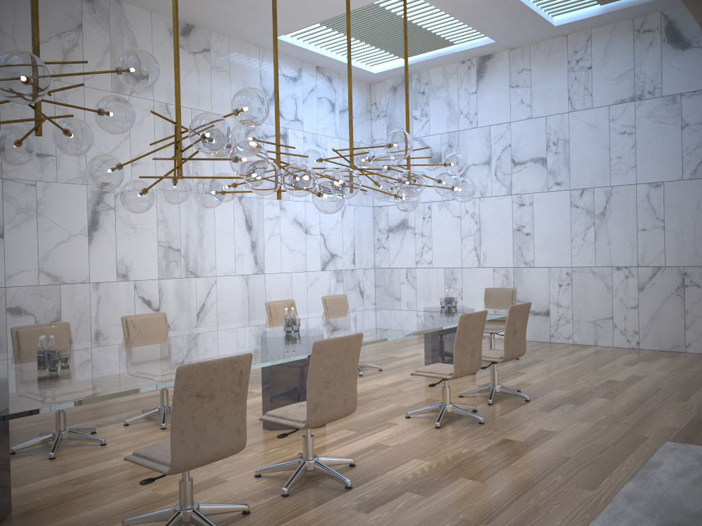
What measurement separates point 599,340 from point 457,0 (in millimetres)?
5565

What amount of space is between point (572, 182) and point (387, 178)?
455cm

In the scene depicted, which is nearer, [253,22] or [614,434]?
[614,434]

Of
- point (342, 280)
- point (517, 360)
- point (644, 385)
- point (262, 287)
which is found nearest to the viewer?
point (644, 385)

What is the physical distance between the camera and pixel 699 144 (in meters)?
8.64

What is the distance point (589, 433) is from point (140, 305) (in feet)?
19.4

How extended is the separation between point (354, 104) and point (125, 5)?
4.87 m

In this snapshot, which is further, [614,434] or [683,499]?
[614,434]

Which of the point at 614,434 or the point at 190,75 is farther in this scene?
the point at 190,75

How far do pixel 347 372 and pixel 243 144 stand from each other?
1755mm

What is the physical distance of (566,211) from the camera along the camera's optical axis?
9.86m

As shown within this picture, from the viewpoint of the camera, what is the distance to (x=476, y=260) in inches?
430

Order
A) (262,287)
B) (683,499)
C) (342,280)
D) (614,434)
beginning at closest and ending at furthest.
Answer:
(683,499), (614,434), (262,287), (342,280)

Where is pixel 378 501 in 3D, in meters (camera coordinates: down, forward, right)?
(1.47, 3.75, 0.17)

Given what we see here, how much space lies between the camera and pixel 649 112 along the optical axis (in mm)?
9043

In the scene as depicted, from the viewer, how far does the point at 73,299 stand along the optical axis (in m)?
7.58

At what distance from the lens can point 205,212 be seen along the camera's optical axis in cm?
915

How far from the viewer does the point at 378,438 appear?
5.03 m

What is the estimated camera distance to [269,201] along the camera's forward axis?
400 inches

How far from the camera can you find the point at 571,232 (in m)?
9.82

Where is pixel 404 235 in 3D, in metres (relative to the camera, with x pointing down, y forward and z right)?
(-0.54, 11.89, 1.05)

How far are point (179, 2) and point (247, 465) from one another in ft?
21.1

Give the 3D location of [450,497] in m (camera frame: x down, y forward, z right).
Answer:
(1.46, 3.79, 0.62)
